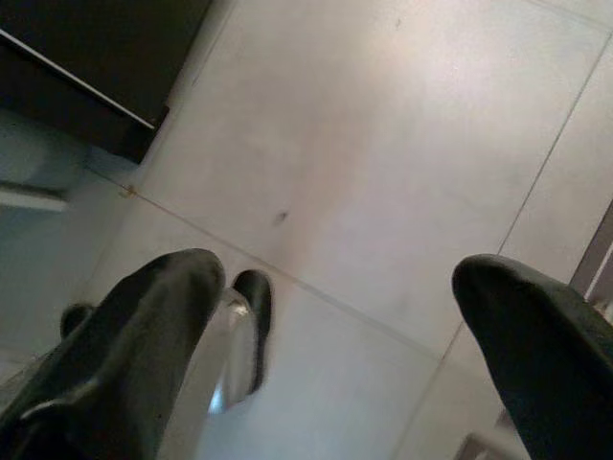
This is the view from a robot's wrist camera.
Please tell me the depth of pixel (410, 183) as seen from the camera. Roughly is fine. -> 645 mm
For this image, determine the depth of pixel (548, 24). Roughly is fine. -> 640 mm
If I'm looking through this camera, how far away is pixel (33, 176)? Roughly is fine. -> 592 mm
How far does pixel (354, 443) sit from pixel (283, 445)? Roughly is fine. -> 121 mm
Say the depth of pixel (354, 443). Roughly is fine. -> 640 mm
Is pixel (283, 445) less than 1000 mm out from the lens? Yes or no? -> yes
